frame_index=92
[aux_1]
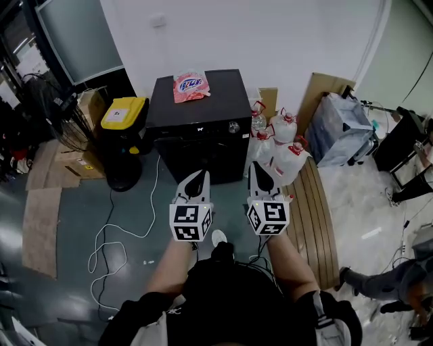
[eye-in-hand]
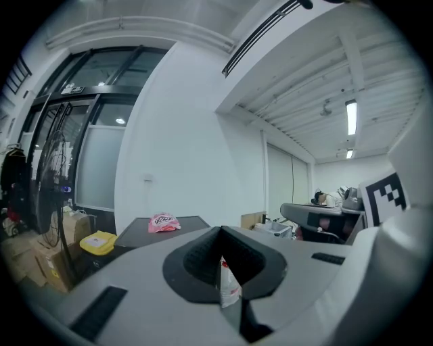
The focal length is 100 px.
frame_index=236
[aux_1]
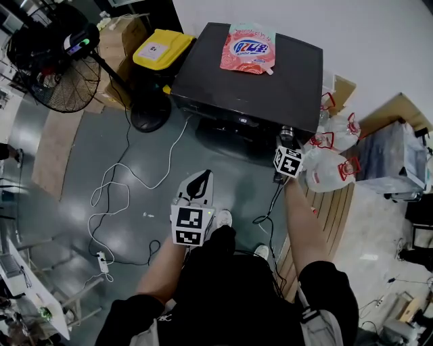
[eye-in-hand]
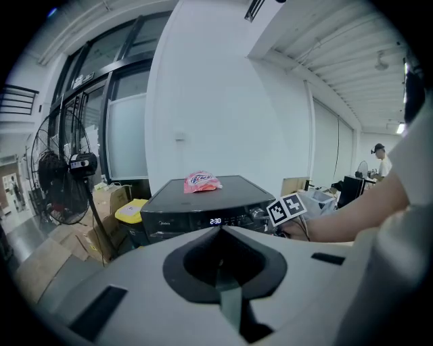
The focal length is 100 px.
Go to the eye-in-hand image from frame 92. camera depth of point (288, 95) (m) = 1.21
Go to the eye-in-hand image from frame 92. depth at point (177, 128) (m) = 1.21
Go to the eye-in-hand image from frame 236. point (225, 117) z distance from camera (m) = 0.99
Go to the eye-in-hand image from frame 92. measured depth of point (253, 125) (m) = 1.91
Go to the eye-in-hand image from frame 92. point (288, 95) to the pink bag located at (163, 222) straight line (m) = 2.31
